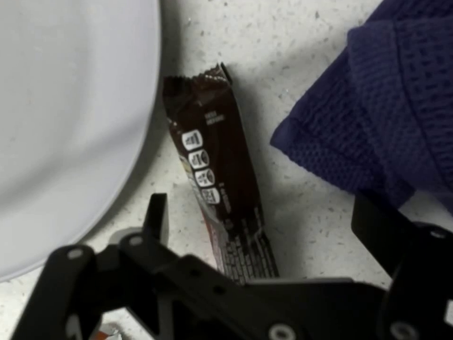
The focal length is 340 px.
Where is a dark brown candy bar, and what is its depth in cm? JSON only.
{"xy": [202, 110], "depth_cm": 14.1}
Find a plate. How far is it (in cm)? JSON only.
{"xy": [24, 74], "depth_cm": 15.8}
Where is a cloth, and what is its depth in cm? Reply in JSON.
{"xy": [387, 129], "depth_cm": 13.2}
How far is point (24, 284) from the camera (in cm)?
20.3
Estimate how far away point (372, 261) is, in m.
0.190
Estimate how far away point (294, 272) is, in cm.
19.4
